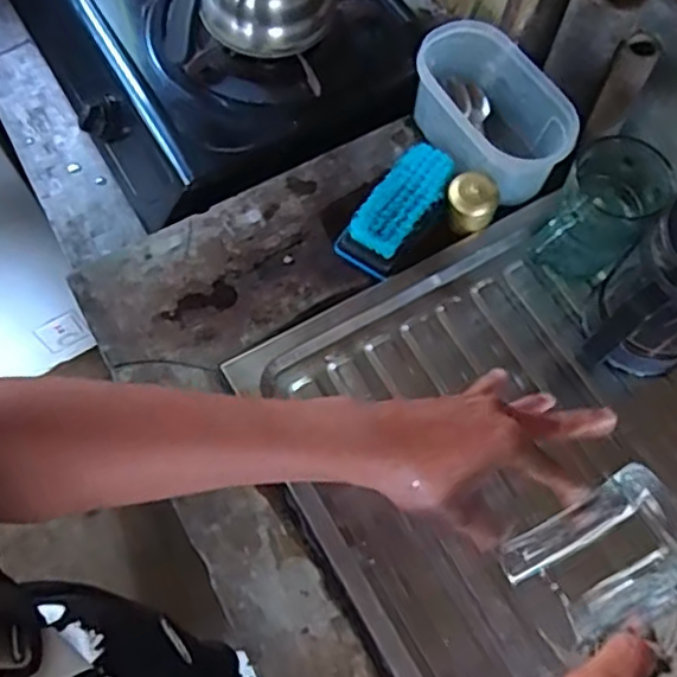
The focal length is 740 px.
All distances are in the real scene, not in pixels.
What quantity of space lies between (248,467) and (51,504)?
0.107 m

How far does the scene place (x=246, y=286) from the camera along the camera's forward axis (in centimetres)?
65.3

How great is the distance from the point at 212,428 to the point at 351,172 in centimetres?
36.6

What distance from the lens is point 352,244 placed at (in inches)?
25.99

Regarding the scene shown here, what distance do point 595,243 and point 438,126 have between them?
7.71 inches

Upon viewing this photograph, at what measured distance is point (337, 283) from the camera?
0.656 metres

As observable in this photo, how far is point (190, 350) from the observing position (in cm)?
62.7

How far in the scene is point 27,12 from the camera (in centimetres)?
87.2

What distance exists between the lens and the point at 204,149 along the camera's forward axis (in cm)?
71.4

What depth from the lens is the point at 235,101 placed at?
747 millimetres

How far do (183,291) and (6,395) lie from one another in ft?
0.895

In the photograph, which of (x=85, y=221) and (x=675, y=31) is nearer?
(x=675, y=31)

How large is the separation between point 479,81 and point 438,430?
43.6 cm

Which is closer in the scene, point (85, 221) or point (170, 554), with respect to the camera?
point (85, 221)

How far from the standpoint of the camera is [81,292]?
2.105ft

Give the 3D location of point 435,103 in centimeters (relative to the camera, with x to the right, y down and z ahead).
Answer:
(9.4, -22.7, 69.7)

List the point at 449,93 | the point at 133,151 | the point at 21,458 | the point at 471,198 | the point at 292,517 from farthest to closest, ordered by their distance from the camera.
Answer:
the point at 133,151
the point at 449,93
the point at 471,198
the point at 292,517
the point at 21,458

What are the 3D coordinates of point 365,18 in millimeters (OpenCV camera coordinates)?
(31, -358, 799)

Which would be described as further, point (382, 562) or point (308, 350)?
point (382, 562)

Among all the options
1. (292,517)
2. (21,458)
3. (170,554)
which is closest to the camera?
(21,458)

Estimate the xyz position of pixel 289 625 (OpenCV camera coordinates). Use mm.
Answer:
(-36, 206, 549)

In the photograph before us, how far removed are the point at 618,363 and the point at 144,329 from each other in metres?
0.402

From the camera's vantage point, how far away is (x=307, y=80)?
29.37 inches
